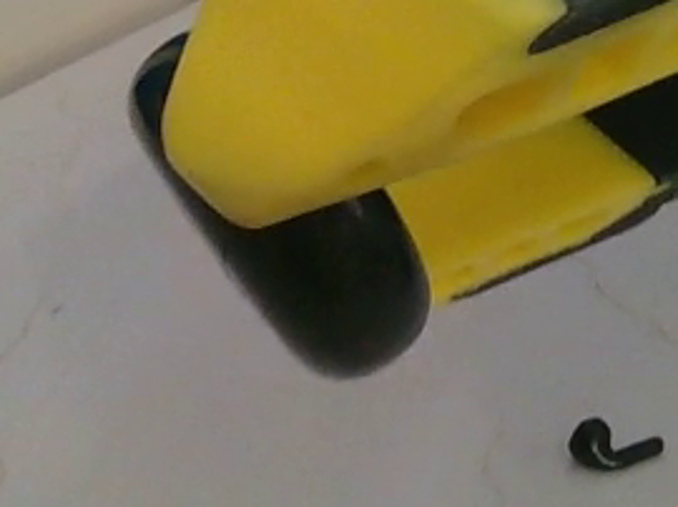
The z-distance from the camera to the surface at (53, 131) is 0.612 m.
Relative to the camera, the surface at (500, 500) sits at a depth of 0.322 m.
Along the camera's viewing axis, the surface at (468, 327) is 0.405 m out.
